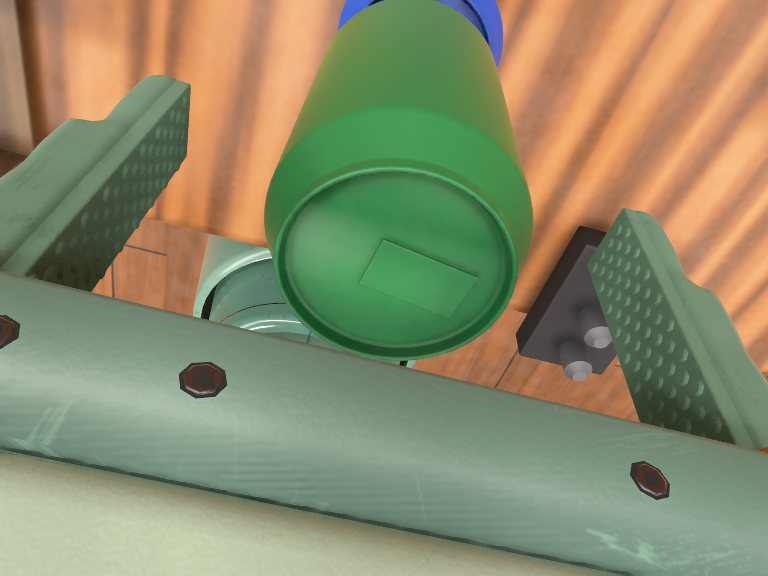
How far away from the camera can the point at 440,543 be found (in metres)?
0.05

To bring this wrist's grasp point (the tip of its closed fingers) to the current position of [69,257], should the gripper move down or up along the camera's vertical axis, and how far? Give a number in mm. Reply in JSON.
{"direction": "down", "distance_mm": 23}

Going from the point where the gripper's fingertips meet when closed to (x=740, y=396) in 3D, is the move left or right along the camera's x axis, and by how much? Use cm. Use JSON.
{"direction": "right", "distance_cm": 5.7}

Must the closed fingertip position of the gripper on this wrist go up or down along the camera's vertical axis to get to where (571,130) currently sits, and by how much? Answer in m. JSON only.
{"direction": "up", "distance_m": 0.070}

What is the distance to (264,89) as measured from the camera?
35.5 cm

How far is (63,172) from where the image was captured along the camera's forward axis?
99 millimetres

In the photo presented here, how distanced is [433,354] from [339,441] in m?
0.09

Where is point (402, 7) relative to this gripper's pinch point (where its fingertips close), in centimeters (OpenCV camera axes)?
(0.0, -6.1, 3.4)

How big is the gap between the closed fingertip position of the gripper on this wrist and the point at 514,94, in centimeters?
22.8

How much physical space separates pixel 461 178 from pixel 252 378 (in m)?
0.07

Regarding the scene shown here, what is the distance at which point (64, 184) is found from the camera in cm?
9.6

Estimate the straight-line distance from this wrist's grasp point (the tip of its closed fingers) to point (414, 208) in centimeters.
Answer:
2.9

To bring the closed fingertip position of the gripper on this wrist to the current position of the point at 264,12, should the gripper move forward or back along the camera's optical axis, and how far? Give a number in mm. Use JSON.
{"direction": "forward", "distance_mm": 177}

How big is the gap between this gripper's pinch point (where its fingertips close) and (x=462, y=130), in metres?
0.03

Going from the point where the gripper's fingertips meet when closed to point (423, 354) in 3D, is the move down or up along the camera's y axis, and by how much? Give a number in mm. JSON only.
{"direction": "down", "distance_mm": 44}

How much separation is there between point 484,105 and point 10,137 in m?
0.35

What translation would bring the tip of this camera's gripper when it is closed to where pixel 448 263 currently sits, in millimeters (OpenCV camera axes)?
(9, 22, -19)

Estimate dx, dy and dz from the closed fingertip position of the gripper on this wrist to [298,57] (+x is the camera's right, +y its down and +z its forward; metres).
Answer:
(-0.056, -0.107, 0.191)

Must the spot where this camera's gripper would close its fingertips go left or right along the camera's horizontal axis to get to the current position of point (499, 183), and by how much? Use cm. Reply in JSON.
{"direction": "right", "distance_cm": 1.9}

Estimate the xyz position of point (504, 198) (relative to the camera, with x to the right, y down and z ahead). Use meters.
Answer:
(0.026, -0.019, 0.125)
